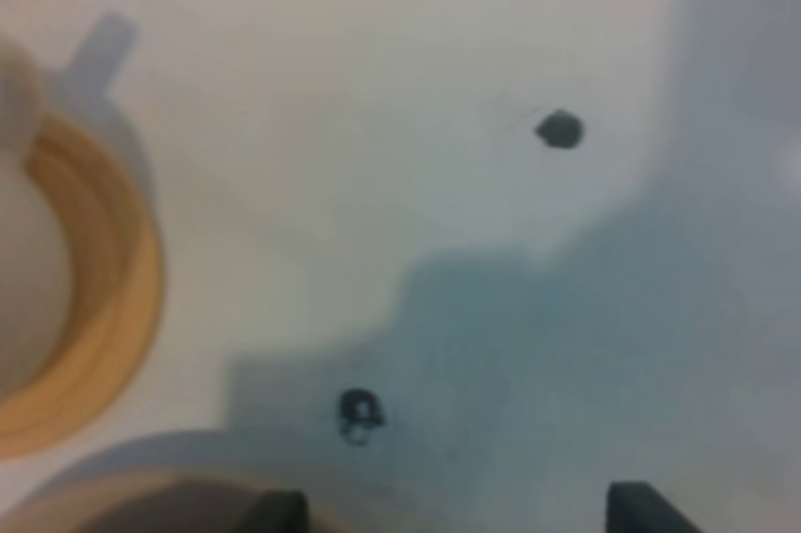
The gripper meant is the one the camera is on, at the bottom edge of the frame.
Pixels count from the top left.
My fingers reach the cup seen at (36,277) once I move 7 cm left, 3 cm up and 3 cm forward.
